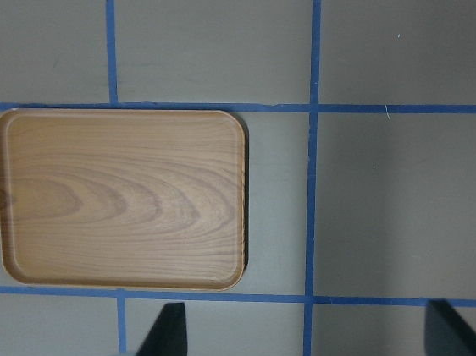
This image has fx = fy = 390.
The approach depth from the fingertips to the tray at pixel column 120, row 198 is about 13.0 inches.
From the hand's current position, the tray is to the left.
